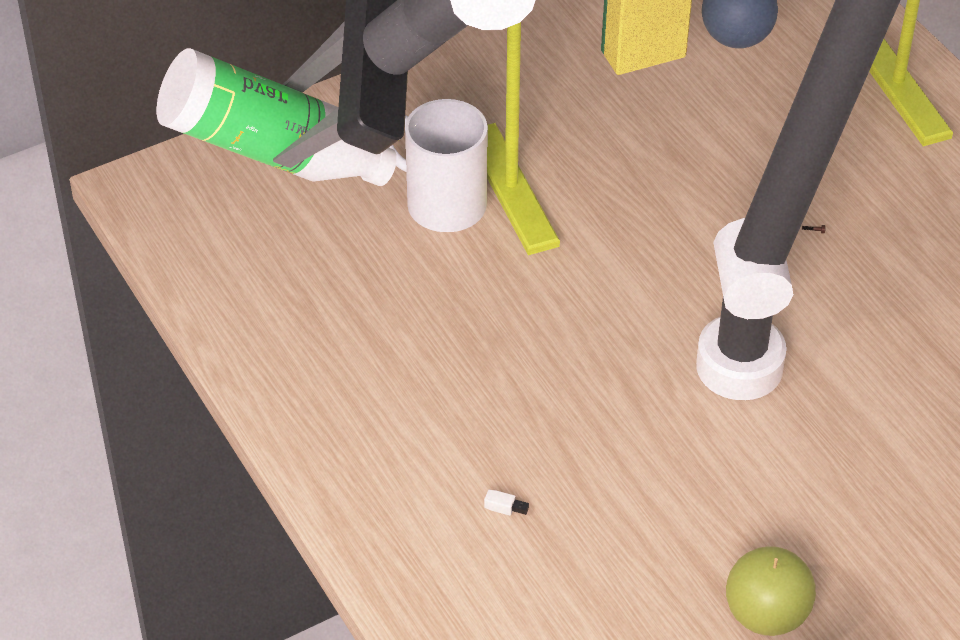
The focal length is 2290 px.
The range from the camera to the bottle near 257,119 is 1.6 metres.
The plug near 504,503 has a depth from the camera of 1.8 metres.
Taking depth into account, the spot at 345,443 and the mug near 445,165 are 0.3 metres apart.
The depth of the spot at 693,513 is 1.8 metres.
